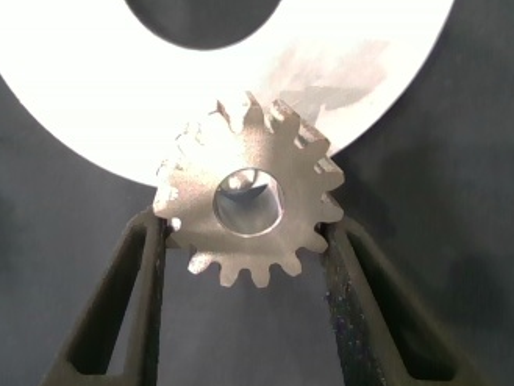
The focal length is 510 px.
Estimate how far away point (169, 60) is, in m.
0.15
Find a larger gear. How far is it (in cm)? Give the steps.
Location: (253, 163)
Endpoints: (192, 247), (317, 131)
Apparent span = sqrt((317 - 192)**2 + (247 - 131)**2) = 171 px
True span ~ 3.7 cm
Depth = focal length * true span / apparent span = 510 * 3.7 / 171 = 11.0 cm
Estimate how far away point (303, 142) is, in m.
0.11
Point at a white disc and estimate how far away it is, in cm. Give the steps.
Location: (111, 85)
Endpoints: (0, 72), (416, 72)
Apparent span = 416 - 0 = 416 px
True span ~ 12.3 cm
Depth = focal length * true span / apparent span = 510 * 12.3 / 416 = 15.1 cm
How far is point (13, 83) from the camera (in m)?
0.15
